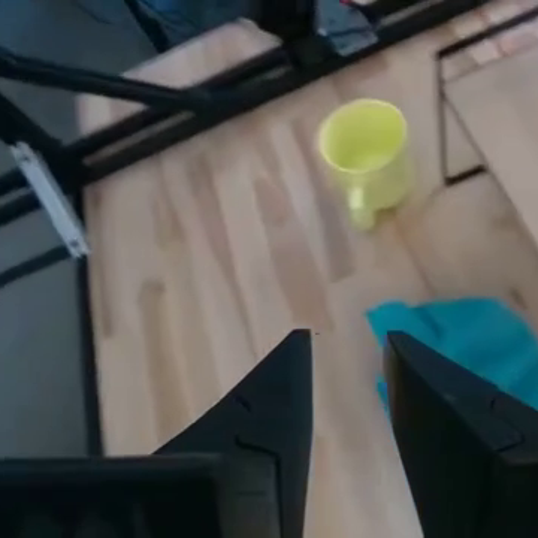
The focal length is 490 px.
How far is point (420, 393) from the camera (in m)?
0.084
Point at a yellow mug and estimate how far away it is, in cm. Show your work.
Position in the image: (363, 133)
Edges: (347, 103), (395, 205)
Size in the image = sqrt((395 - 347)^2 + (205 - 103)^2) = 113 px
Physical size ≈ 11.3 cm
Distance from the camera = focal length * physical size / size in the image = 490 * 11.3 / 113 = 49.0 cm
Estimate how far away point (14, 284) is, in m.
1.754
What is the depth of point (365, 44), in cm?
61.3
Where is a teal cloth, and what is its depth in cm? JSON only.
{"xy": [472, 329], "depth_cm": 39.3}
